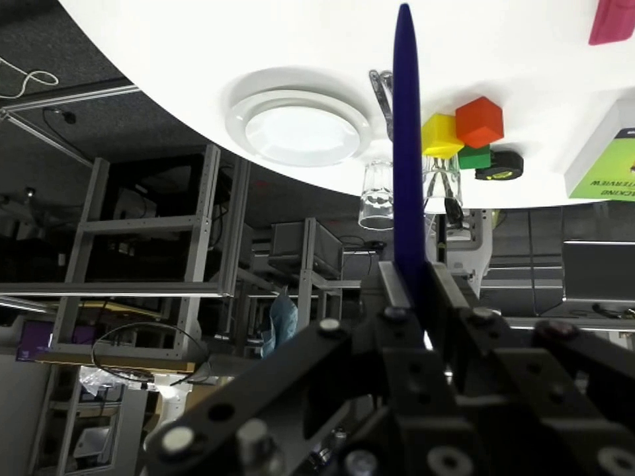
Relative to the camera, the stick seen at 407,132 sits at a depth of 0.17 m.
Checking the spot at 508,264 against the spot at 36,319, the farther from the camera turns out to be the spot at 508,264.
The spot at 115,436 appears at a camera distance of 3.81 m.
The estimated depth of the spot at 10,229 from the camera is 3.08 m.
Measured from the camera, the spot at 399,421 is 0.08 m away.
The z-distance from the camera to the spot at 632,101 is 0.66 m.
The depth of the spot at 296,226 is 3.63 m.
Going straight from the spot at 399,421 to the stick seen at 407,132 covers 0.12 m.
